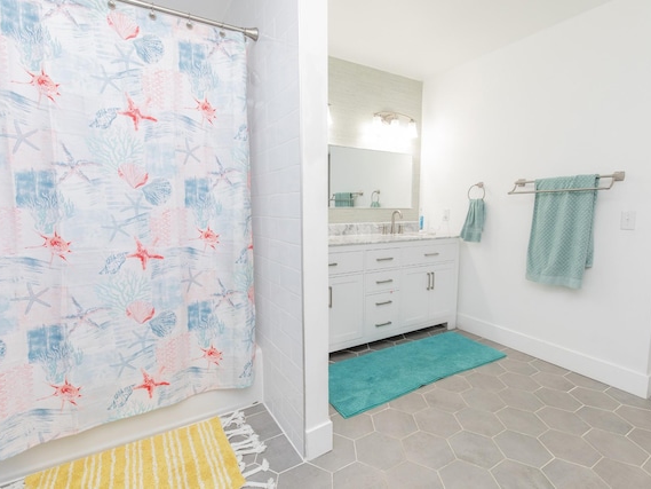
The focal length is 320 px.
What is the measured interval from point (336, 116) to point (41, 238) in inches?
89.4

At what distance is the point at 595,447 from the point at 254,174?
7.13 ft

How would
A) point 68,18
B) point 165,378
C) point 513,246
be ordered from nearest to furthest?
1. point 68,18
2. point 165,378
3. point 513,246

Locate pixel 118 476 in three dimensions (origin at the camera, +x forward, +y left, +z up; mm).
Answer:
(1377, 862, -969)

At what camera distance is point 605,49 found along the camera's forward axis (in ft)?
6.45

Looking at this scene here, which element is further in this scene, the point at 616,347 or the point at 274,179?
the point at 616,347

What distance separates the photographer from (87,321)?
4.62ft

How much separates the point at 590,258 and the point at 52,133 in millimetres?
2960

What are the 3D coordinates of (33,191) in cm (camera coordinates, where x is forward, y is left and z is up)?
(129, 113, 20)

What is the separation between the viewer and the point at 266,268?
1.75 meters

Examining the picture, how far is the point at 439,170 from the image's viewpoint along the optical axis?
314 centimetres

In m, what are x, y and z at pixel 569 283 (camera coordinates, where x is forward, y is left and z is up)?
(2.13, -1.65, -0.26)

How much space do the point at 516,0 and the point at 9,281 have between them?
298 cm

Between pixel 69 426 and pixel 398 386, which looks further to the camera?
pixel 398 386

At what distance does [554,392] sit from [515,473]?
0.85 m

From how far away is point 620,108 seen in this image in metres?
1.91

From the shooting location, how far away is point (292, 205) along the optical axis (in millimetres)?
1423

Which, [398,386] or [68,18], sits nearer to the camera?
[68,18]

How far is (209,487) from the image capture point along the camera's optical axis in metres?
1.32

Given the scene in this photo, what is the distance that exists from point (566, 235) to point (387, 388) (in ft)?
5.18

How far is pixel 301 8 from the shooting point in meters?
1.28

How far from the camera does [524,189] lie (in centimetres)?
244

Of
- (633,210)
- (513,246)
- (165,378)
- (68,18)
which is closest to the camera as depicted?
(68,18)
